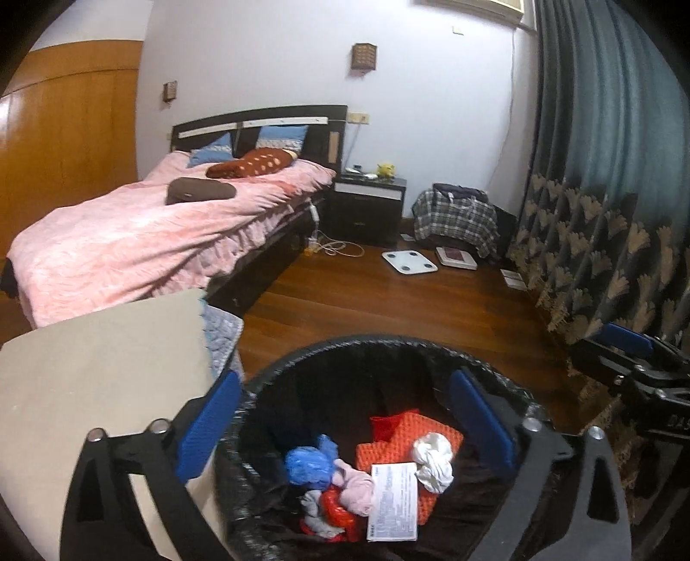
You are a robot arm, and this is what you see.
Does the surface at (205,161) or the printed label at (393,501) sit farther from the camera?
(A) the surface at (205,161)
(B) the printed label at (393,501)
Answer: A
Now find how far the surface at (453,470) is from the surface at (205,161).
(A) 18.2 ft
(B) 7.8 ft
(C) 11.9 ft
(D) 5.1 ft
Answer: B
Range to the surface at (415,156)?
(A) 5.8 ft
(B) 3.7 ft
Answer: A
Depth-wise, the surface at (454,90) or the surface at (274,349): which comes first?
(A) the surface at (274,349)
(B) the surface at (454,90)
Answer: A
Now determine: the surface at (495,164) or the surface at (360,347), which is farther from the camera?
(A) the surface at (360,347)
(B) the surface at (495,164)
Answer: B
